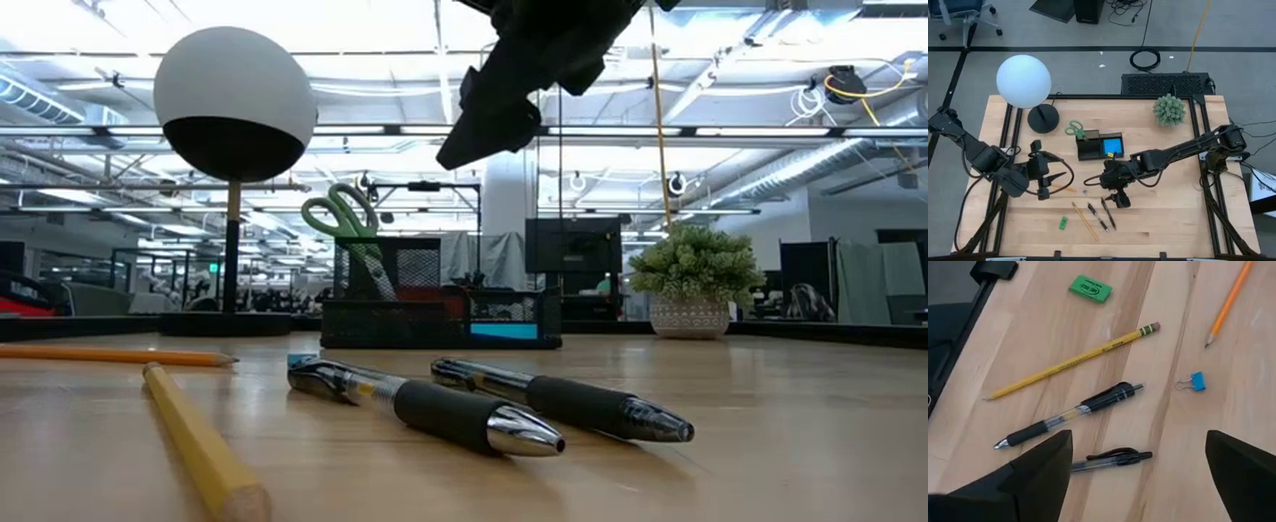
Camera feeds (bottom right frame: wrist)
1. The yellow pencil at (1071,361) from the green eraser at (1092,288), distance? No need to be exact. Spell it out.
Nine centimetres.
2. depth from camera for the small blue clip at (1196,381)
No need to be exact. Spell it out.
Twenty-three centimetres.
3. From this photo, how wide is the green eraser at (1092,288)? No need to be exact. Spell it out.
Two centimetres.
